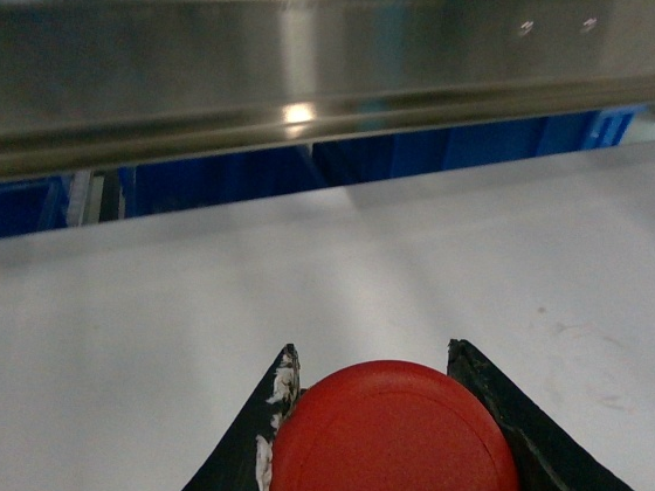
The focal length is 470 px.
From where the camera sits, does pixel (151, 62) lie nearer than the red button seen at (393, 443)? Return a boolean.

false

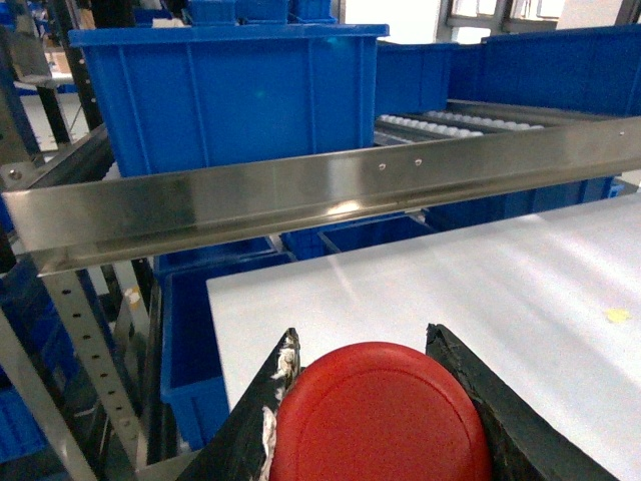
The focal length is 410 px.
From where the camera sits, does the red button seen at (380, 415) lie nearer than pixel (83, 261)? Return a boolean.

true

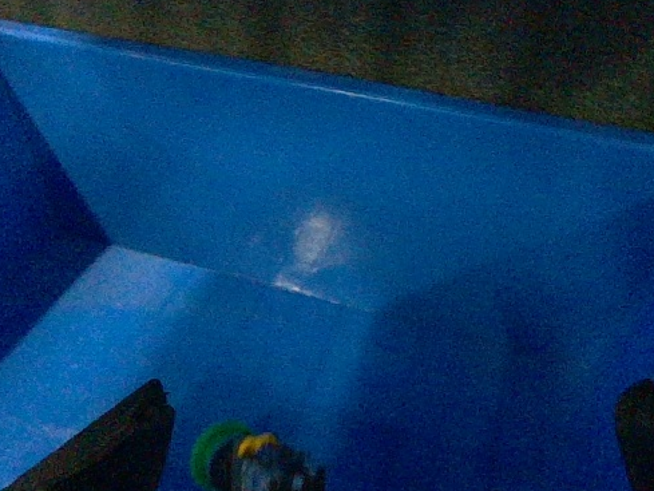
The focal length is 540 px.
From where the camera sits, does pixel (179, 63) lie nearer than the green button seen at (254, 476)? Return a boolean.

false

